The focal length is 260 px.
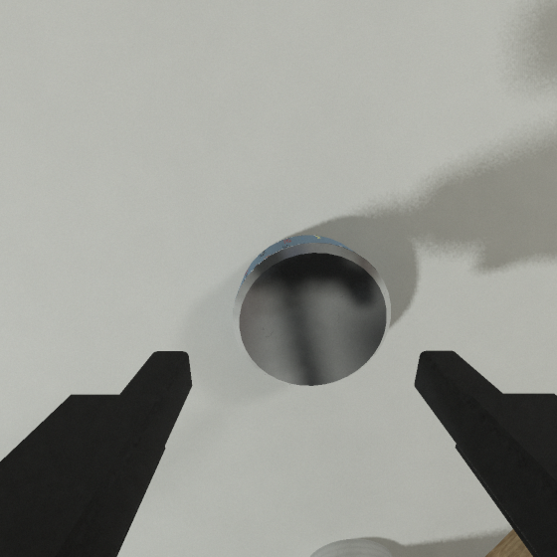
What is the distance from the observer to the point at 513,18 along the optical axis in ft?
0.406

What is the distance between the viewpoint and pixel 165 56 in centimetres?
12.6

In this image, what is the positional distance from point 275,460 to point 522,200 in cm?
25.1

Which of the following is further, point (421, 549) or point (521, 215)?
point (421, 549)

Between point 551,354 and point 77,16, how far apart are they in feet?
1.139

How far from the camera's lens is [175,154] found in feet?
0.456

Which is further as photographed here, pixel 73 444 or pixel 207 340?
pixel 207 340

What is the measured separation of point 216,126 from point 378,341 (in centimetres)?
14.3

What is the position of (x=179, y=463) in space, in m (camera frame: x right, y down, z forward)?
(-0.081, 0.151, 0.209)

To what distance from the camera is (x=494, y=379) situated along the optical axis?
0.621 feet

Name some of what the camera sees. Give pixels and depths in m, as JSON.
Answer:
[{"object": "can", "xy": [310, 311], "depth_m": 0.131}]

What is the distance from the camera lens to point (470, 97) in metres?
0.134

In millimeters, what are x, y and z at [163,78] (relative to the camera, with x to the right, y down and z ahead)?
(-58, -101, 128)

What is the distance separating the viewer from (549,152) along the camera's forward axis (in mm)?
142

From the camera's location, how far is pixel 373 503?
0.228 m

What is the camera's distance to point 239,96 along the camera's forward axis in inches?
5.17

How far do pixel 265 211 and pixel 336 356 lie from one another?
9.1cm

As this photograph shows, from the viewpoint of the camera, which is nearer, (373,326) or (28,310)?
(373,326)
